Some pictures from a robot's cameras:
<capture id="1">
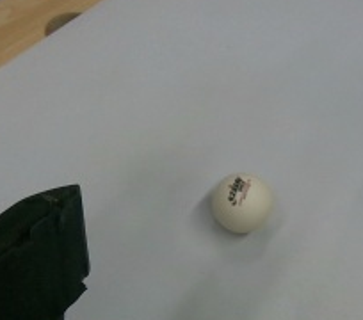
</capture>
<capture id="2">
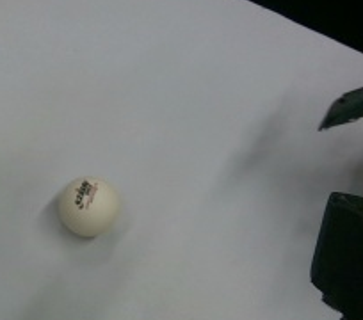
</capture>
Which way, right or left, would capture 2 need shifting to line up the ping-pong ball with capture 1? right
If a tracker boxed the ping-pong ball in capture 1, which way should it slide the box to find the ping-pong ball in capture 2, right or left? left
